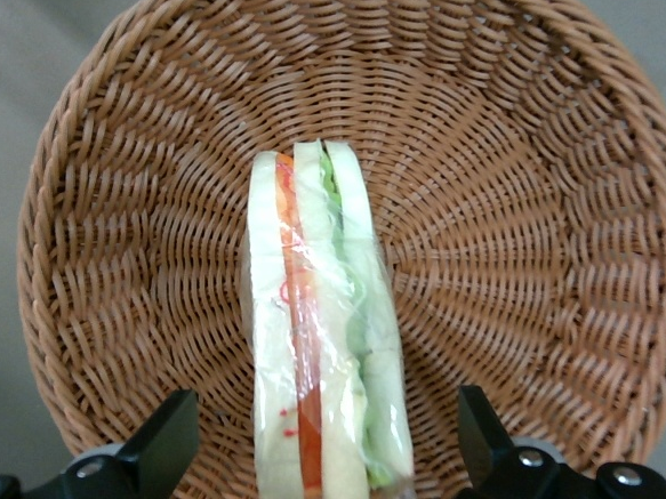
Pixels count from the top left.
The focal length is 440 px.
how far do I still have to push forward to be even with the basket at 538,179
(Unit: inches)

About 2.9 in along the axis.

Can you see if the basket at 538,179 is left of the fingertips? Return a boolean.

false

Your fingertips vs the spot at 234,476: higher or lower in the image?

In the image, the fingertips appear higher than the spot at 234,476.

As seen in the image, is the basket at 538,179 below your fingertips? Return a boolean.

False.

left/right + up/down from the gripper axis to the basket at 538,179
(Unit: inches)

Move 4.2 in to the right and 2.7 in up.

